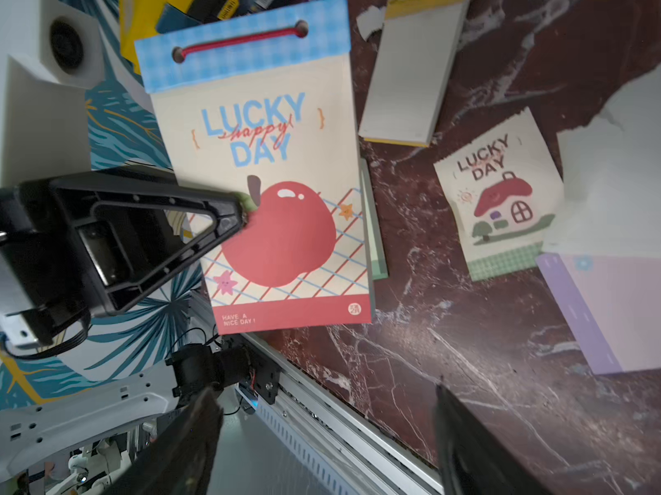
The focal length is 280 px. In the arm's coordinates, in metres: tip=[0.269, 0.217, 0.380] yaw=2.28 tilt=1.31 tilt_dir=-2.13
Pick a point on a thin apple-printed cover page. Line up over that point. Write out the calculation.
Thin apple-printed cover page: at (259, 133)
Spot straight below the gripper: (571, 462)
Offset right in the picture ≈ 0.002 m
Offset up in the picture ≈ 0.107 m
Picture right, in the arm's axes = (cos(yaw), sin(yaw)) = (cos(2.28), sin(2.28)) = (-0.651, 0.759)
Picture up, in the arm's axes = (-sin(yaw), cos(yaw)) = (-0.759, -0.651)
Move = offset right × picture right + offset up × picture up = 0.002 × (-0.651, 0.759) + 0.107 × (-0.759, -0.651) = (-0.083, -0.068) m
Goal = tip + move = (0.269, 0.217) + (-0.083, -0.068) = (0.186, 0.149) m
Distance to move = √((-0.083)² + (-0.068)²) = 0.107 m
Already lined up (within 0.02 m)? 0.107 ≥ 0.02, so no
